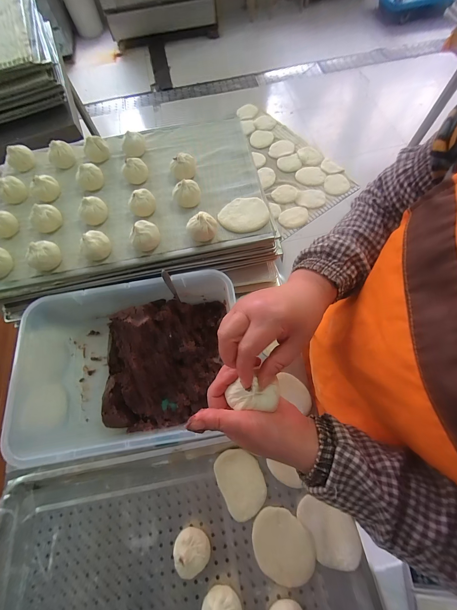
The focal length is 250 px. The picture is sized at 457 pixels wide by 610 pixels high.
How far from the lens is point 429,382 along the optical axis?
7.00 inches

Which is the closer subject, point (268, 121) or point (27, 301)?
point (27, 301)

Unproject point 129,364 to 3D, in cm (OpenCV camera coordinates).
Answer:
(-18.8, 11.3, 47.2)

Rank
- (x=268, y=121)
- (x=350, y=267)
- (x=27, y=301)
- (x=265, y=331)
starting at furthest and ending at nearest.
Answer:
(x=268, y=121)
(x=27, y=301)
(x=350, y=267)
(x=265, y=331)

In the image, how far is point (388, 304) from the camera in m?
0.219

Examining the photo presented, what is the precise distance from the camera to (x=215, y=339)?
54.2 centimetres

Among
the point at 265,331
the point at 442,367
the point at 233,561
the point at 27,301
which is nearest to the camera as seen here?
the point at 442,367

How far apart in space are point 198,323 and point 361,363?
0.352 m

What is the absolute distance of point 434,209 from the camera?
0.194 m

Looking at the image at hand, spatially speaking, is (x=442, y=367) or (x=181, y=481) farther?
(x=181, y=481)

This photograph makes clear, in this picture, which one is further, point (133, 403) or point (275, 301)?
point (133, 403)

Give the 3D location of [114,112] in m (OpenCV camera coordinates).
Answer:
(-1.003, -1.689, 2.183)

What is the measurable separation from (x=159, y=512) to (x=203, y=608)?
5.34 inches

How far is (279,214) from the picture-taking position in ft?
2.681

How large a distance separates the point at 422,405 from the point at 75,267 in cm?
56.0

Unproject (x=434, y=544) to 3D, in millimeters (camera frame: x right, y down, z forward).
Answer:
(166, 192, 200)

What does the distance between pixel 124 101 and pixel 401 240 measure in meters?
2.753

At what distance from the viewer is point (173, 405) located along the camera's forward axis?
499mm

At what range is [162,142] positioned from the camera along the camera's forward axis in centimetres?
61.8

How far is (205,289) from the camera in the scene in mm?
506

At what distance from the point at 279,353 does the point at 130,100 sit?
2.749 metres

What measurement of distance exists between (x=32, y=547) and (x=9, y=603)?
6.8 centimetres

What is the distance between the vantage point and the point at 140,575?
0.400 m
